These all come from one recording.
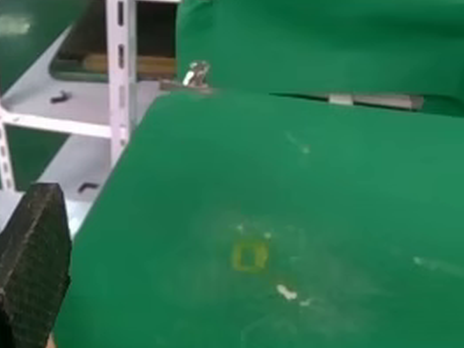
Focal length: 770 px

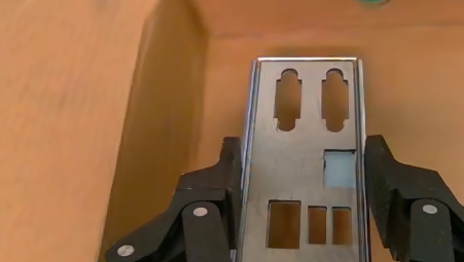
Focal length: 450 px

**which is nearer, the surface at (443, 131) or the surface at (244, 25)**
surface at (443, 131)

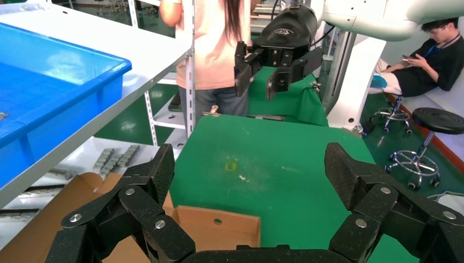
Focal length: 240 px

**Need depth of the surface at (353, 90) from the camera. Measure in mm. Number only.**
1844

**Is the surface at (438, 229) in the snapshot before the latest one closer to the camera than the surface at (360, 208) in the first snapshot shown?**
yes

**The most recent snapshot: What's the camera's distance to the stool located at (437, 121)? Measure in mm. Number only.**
1633

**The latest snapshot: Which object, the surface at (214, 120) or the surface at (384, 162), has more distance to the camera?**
surface at (384, 162)

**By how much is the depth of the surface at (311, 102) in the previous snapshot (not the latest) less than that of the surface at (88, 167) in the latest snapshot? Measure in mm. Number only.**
624

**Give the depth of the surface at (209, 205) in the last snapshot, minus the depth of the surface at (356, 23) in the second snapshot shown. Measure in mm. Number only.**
361

